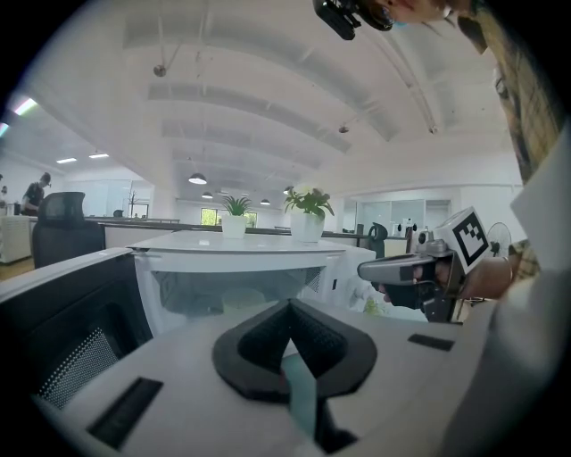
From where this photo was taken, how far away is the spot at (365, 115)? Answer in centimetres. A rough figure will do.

Maybe 194 centimetres.

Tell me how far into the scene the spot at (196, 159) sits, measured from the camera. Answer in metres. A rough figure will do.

I'd say 3.56 metres.

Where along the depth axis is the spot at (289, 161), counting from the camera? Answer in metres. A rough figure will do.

Roughly 3.91 metres.

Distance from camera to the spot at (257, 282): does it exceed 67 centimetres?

no

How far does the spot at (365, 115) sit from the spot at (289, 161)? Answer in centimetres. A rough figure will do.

They're about 246 centimetres apart.

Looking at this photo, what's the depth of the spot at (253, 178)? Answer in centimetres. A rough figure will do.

469 centimetres or so.

